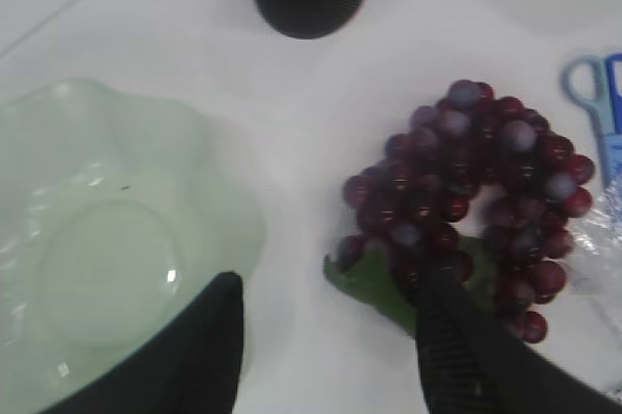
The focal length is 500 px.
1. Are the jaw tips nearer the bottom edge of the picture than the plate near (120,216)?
Yes.
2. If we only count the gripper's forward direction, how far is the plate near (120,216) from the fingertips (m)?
0.196 m.
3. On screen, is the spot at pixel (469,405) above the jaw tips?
No.
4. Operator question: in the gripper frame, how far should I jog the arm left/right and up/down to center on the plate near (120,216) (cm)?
Left by 13.5 cm / down by 7.1 cm.
